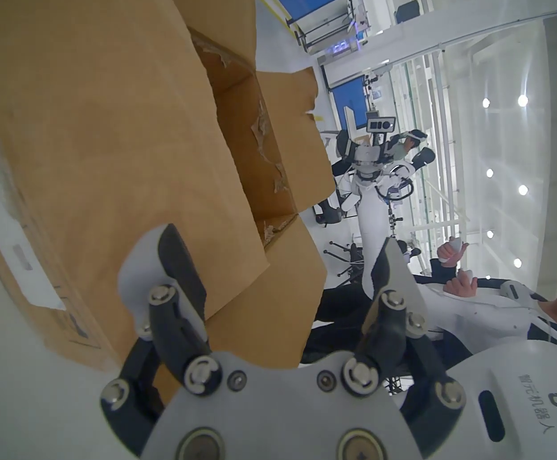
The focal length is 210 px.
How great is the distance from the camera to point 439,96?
4.415 metres

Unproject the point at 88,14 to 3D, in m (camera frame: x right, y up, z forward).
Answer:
(-0.106, 0.120, 0.105)

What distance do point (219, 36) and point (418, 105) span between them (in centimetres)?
592.2

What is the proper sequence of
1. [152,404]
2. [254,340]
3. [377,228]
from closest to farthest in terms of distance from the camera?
[152,404], [254,340], [377,228]

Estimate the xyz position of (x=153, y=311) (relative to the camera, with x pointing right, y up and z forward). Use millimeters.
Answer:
(-45, -29, 75)

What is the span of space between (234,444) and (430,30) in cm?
583.5

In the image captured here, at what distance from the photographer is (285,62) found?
9.335 ft

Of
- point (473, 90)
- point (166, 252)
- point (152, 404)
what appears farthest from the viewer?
point (473, 90)

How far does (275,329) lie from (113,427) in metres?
0.173

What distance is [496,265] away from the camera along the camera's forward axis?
4718 millimetres

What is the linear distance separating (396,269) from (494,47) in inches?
248.37

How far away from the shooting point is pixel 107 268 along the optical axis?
4.25 inches

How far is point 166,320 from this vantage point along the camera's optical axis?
0.073 metres

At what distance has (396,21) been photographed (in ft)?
12.376

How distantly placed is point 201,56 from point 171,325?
0.281m

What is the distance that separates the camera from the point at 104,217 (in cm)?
10.9

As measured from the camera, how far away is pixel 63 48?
0.093 metres

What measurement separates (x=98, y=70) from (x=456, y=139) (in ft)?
21.001

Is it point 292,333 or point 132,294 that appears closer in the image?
point 132,294

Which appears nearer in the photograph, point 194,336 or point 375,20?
point 194,336

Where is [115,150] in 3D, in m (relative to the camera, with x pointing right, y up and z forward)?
(-0.089, 0.044, 0.114)

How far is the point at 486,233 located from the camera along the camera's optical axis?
4.862 metres

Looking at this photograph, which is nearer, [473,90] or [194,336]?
[194,336]
